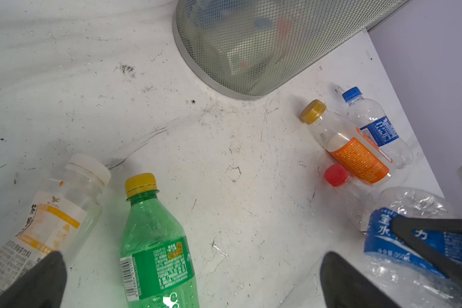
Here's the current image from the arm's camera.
If someone said the green bottle seen at x=157, y=267 is to the right of the white-capped bottle seen at x=44, y=229 in this photo, would they be wrong? No
For a person standing opposite the camera and facing it, which side of the green bottle seen at x=157, y=267 is the white-capped bottle seen at x=44, y=229 on from their point of view, right or left? Right
